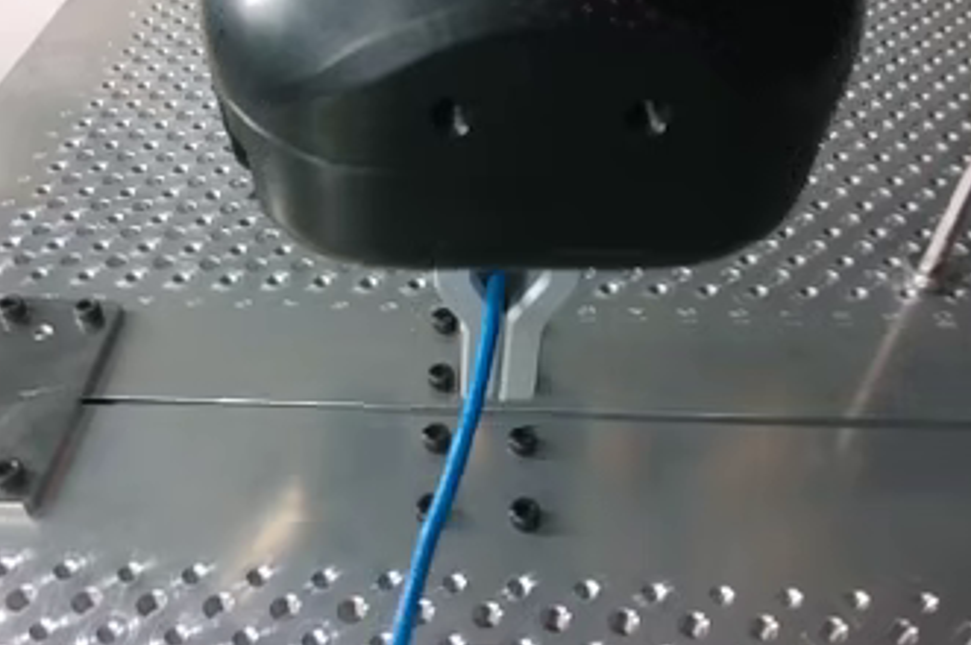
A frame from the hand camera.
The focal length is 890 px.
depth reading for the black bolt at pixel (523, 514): 11.3 inches
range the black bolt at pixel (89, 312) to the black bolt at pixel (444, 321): 5.4 inches
